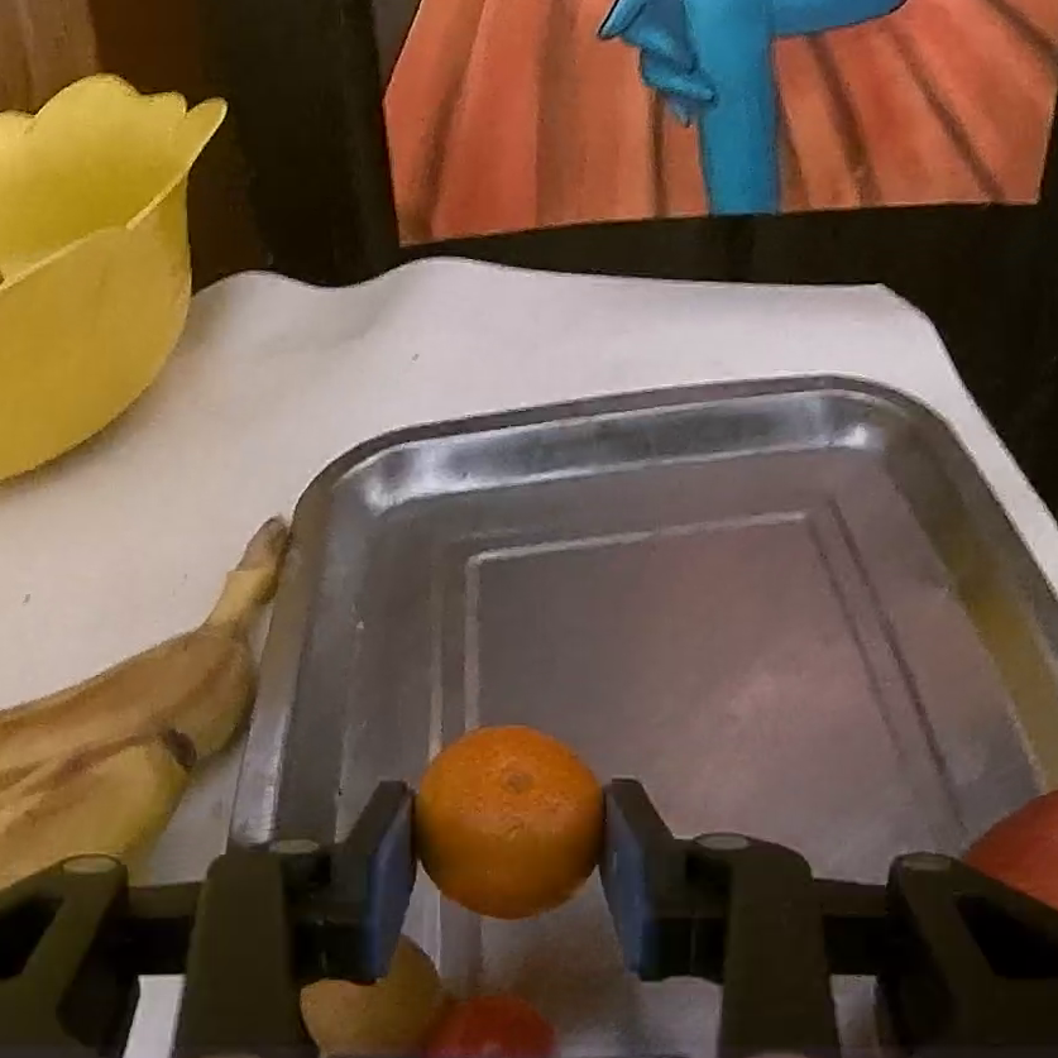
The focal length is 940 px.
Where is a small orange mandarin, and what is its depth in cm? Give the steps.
Position in the image: (511, 822)
Opposite edges: (508, 726), (508, 918)
Span in pixels = 918 - 726 = 192 px
Actual span ≈ 3.1 cm
Distance = focal length × actual span / span in pixels = 940 × 3.1 / 192 = 15.2 cm
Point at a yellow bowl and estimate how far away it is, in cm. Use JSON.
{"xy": [75, 195], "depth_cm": 37.1}
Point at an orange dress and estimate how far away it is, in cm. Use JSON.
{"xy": [525, 120], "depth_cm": 63.1}
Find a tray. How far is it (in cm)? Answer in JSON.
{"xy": [770, 599], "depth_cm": 25.1}
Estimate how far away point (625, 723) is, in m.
0.226
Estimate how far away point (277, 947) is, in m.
0.081
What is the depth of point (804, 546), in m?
0.264
